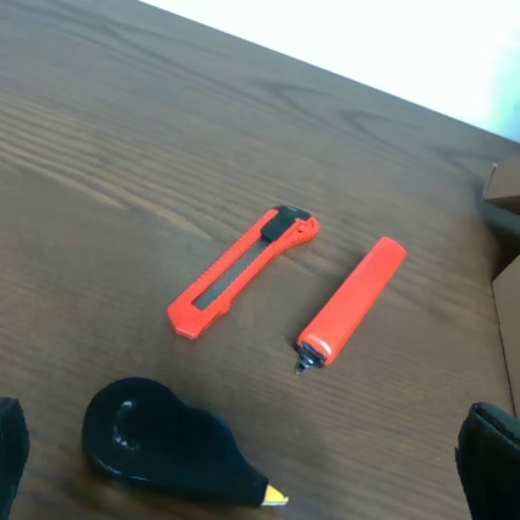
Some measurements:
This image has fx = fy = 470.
[request] Which object has the greater depth, the red marker or the black dispenser?
[reply] The red marker
[request] Estimate how far from the lens the red cutter is. Round it.
[reply] 12 inches
[request] Planning a pinch grasp: is the red marker narrower than the 0.4 inches finger gap?
[reply] No
